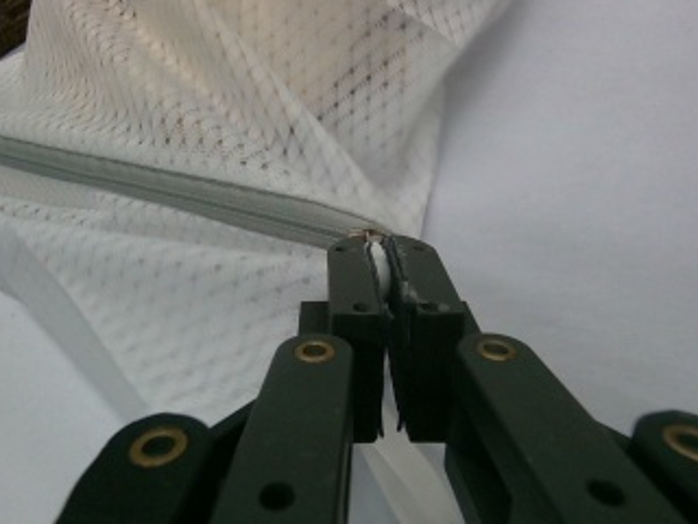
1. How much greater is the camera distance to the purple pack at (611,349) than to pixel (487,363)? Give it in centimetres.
I don't see a purple pack.
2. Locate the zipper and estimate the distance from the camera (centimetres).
(107,173), 18.0 cm
